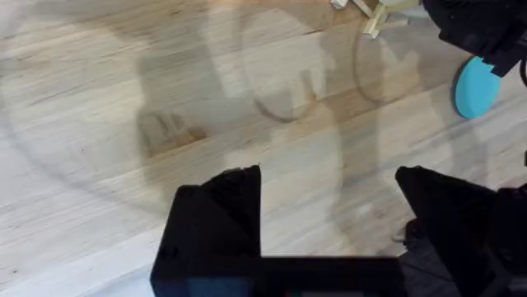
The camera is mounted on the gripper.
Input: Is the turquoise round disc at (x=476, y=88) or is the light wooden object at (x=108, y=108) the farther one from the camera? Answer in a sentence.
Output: In this photo, of the turquoise round disc at (x=476, y=88) and the light wooden object at (x=108, y=108), the more distant one is the turquoise round disc.
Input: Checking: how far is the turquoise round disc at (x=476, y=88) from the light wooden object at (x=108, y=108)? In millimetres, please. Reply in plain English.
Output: Straight-line distance, the turquoise round disc at (x=476, y=88) to the light wooden object at (x=108, y=108): 600 mm.
